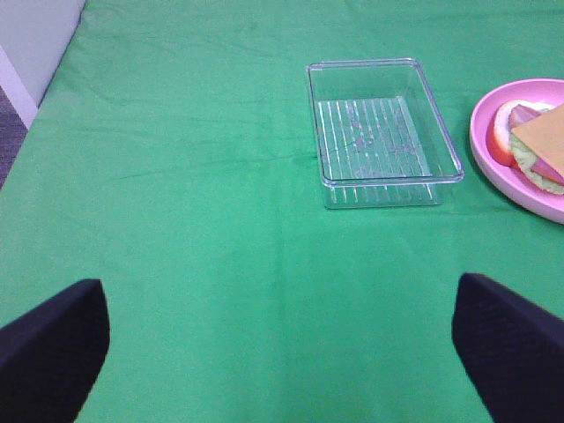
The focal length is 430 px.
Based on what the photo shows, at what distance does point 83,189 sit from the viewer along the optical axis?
46.6 centimetres

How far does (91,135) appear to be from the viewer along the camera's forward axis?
51.9 cm

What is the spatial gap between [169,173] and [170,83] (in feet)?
0.530

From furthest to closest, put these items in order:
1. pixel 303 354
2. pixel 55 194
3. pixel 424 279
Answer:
pixel 55 194 > pixel 424 279 > pixel 303 354

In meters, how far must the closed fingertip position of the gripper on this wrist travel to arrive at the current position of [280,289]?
0.274

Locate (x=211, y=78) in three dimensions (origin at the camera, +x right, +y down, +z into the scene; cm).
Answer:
(-9.3, -15.2, 58.5)

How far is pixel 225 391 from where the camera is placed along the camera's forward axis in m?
0.337

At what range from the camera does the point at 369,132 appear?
51.5cm

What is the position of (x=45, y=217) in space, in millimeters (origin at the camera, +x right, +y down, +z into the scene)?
(-237, 25, 444)

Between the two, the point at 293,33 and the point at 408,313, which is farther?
the point at 293,33

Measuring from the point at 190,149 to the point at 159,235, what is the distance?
11.9cm

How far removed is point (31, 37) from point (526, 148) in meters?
0.592

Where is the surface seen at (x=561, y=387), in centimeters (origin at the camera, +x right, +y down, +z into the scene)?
(5.2, 3.6, 8.1)

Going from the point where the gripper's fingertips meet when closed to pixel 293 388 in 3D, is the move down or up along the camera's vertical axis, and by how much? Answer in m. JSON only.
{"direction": "down", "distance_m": 0.119}

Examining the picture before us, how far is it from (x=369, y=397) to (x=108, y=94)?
0.466m

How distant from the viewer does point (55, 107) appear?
55.2 cm

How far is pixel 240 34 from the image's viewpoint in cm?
65.2

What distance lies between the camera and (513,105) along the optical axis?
0.503 m

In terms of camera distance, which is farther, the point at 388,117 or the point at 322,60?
the point at 322,60

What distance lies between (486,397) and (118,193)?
1.381ft

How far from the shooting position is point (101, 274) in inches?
15.82

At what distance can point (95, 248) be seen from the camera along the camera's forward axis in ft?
1.375

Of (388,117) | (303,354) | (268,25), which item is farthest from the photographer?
(268,25)

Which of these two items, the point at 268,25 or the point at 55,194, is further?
the point at 268,25

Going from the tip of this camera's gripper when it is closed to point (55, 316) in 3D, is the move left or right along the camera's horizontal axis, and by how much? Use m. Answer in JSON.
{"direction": "left", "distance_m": 0.048}

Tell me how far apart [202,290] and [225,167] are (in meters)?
0.148

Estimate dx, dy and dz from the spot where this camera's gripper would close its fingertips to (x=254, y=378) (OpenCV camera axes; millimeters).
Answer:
(-20, 114, 222)
